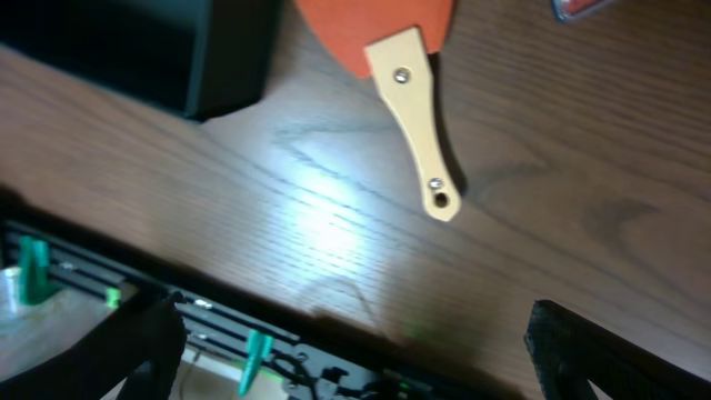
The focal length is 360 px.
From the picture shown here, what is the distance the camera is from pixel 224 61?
20.1 cm

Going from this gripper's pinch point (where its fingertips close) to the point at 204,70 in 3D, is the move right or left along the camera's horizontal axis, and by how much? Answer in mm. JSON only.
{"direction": "left", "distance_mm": 77}

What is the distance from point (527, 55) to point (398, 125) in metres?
0.09

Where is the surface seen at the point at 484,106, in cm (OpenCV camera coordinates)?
(8.7, -6.1, 23.7)

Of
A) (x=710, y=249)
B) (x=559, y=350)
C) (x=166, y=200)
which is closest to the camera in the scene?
(x=559, y=350)

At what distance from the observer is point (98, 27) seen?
0.874ft

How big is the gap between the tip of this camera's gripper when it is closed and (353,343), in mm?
262

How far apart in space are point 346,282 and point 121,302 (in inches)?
8.74

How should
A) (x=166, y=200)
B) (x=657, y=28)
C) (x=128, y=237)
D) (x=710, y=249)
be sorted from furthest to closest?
(x=128, y=237) → (x=166, y=200) → (x=710, y=249) → (x=657, y=28)

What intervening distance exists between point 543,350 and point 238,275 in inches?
11.50

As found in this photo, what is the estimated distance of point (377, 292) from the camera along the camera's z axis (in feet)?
1.02

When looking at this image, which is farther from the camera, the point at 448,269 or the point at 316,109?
the point at 448,269

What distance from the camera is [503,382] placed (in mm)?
322

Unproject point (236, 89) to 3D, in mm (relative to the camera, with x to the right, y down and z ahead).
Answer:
(-72, -68, 224)

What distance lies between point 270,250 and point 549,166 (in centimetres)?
22.8

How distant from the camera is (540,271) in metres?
0.27

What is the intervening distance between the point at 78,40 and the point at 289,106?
0.17 meters

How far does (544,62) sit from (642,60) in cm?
5.3

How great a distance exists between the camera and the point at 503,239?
0.885ft

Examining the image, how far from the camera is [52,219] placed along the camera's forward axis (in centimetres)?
35.4

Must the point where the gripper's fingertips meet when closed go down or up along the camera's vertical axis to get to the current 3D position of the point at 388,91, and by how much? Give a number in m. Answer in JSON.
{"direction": "up", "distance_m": 0.103}

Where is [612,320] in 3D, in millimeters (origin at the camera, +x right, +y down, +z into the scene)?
(201, 94, 276)

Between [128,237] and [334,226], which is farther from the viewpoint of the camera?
[128,237]

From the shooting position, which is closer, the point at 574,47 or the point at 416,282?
the point at 574,47

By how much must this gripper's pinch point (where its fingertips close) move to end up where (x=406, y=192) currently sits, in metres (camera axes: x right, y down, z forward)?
(0.041, -0.039, 0.176)

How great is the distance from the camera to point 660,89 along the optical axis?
0.21 m

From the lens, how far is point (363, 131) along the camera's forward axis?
26.0cm
